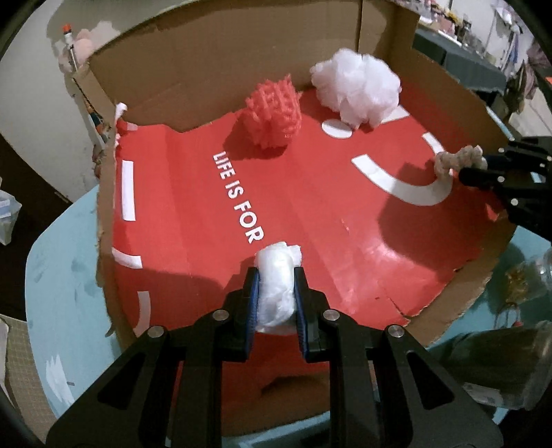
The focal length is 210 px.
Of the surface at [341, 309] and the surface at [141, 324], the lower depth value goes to the surface at [141, 324].
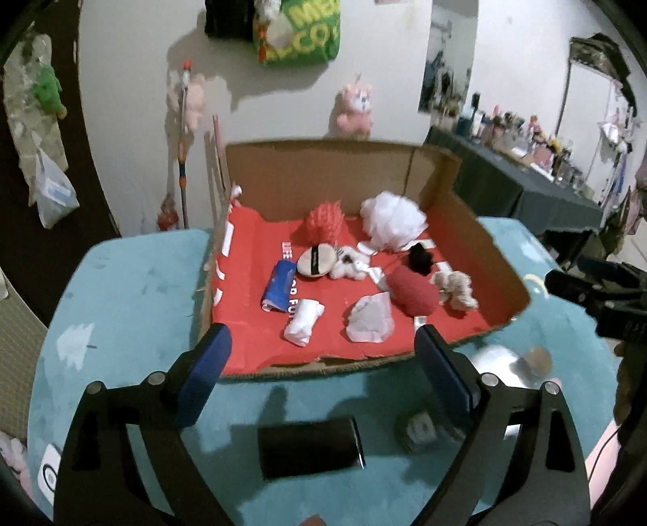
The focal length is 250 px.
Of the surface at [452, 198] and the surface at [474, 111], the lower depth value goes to the surface at [452, 198].
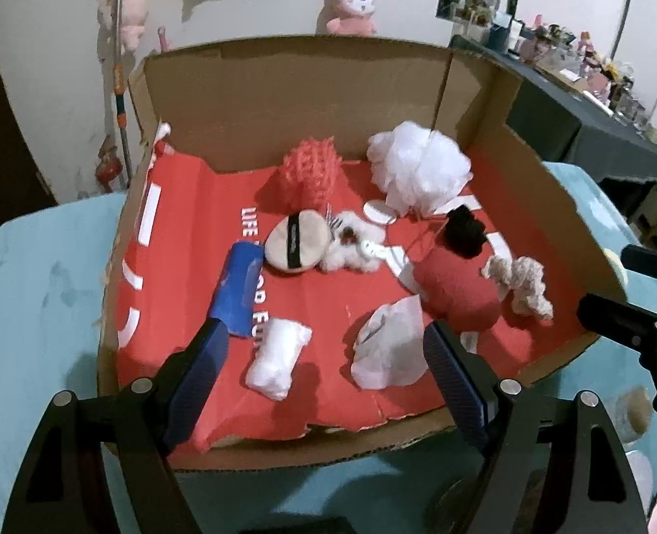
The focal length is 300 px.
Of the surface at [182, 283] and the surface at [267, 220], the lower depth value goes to the surface at [182, 283].
